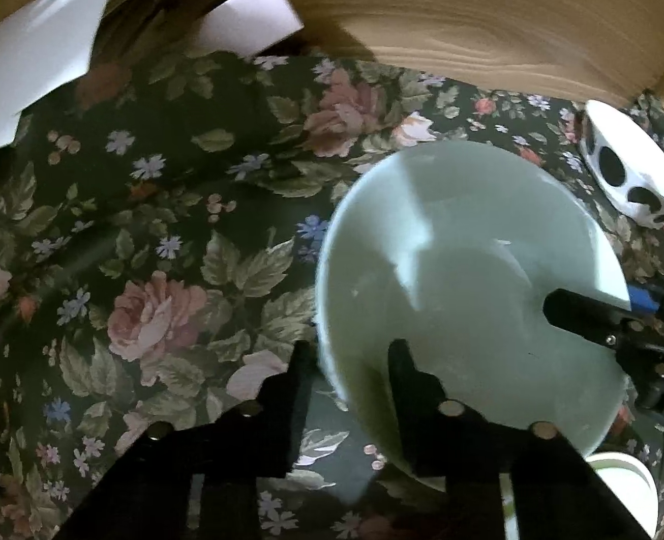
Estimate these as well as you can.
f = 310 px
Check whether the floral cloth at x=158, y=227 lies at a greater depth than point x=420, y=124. Nope.
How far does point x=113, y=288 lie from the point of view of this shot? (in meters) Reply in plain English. Point x=113, y=288 lies at roughly 0.14 m from the camera.
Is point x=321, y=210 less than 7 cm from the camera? Nope.
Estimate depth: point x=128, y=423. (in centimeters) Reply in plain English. Point x=128, y=423 appears at a camera distance of 12 cm.
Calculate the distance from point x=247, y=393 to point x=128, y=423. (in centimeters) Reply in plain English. The distance from point x=247, y=393 to point x=128, y=423 is 7 cm.
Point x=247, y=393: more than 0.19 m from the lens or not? Nope.
